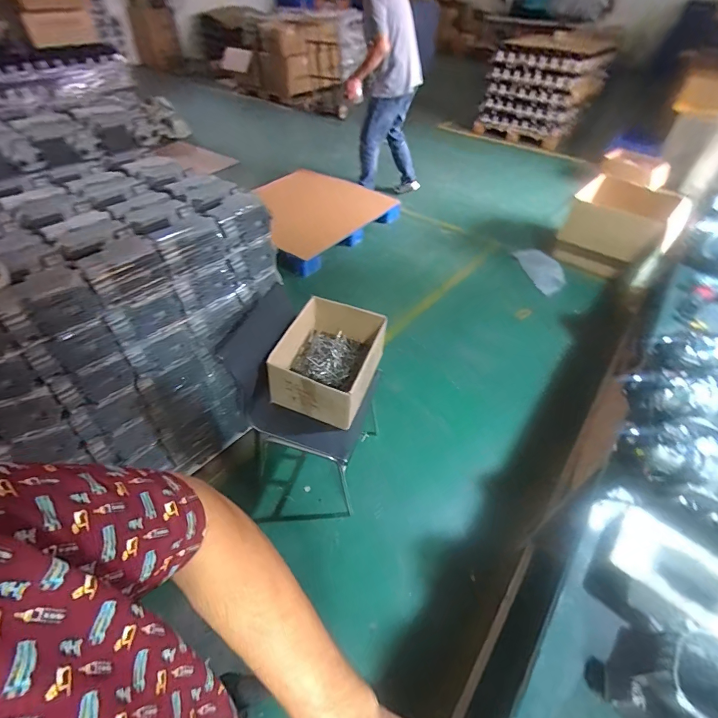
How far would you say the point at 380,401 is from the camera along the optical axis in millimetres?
1857

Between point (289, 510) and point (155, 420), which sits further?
point (289, 510)

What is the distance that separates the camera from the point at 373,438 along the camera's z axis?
1.812 m

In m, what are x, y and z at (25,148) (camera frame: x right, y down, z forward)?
(-1.036, -0.653, 1.197)

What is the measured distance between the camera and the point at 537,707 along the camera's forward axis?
0.633 meters

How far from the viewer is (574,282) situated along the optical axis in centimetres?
254.3

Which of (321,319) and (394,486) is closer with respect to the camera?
(321,319)

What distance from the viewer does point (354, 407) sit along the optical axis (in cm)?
122.1

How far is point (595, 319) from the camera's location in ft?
7.309

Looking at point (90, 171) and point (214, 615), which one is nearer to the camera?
point (214, 615)

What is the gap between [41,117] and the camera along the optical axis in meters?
1.253

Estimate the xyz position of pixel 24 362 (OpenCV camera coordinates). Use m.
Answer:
(-0.791, 0.008, 0.911)

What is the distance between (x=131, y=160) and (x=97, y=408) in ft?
3.072

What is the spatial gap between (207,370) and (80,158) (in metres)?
0.844

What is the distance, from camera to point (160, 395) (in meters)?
1.230

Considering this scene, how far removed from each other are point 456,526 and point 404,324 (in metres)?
1.234

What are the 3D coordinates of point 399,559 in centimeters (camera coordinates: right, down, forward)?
(15.2, 75.8, 145.3)

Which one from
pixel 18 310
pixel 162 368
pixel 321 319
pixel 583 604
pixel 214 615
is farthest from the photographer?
pixel 321 319

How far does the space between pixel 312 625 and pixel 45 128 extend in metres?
1.726

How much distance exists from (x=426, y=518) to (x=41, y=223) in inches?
64.81

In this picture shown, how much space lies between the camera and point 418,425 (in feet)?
6.057

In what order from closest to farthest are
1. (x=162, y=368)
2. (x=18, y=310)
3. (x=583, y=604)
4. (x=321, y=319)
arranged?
(x=583, y=604), (x=18, y=310), (x=162, y=368), (x=321, y=319)

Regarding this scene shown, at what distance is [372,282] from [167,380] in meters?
1.592
